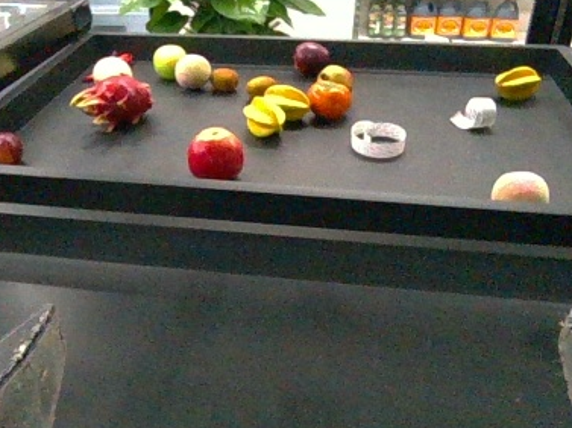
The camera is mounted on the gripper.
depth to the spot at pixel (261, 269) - 0.82m
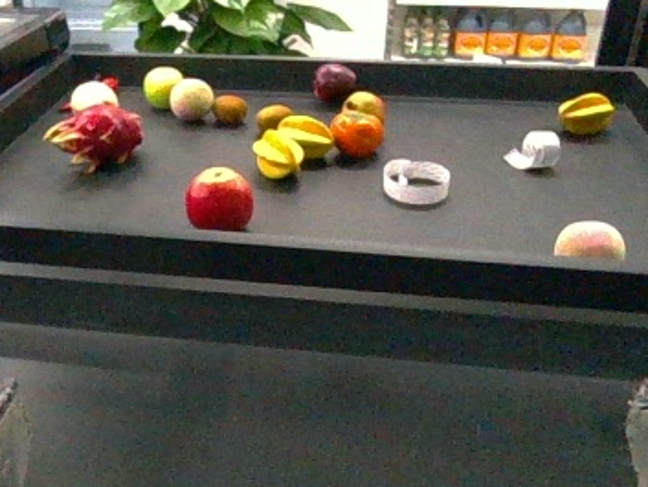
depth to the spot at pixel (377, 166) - 1.26m
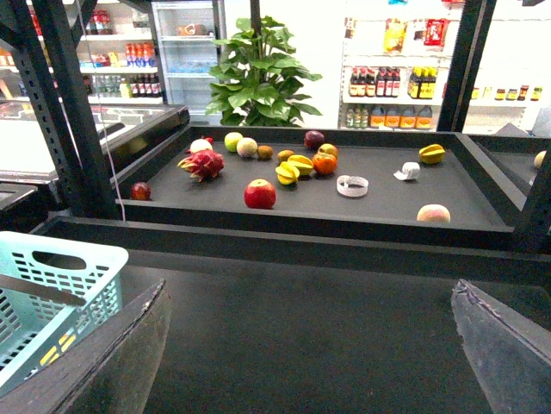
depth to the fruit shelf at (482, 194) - 1.12m
